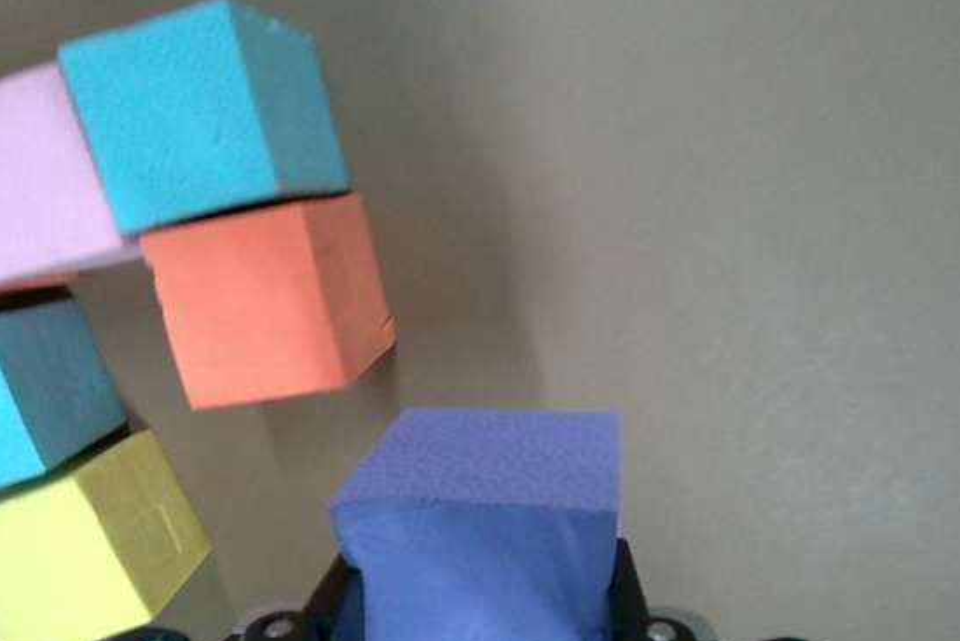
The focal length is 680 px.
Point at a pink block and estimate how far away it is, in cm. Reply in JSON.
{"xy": [35, 172], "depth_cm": 21.5}
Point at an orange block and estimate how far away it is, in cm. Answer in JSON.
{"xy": [269, 299], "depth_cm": 22.0}
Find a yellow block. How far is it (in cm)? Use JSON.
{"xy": [81, 549], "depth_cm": 24.8}
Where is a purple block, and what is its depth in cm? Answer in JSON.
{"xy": [475, 584], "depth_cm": 13.5}
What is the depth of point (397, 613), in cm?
13.8
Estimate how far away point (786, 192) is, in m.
0.251
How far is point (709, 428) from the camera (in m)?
0.277
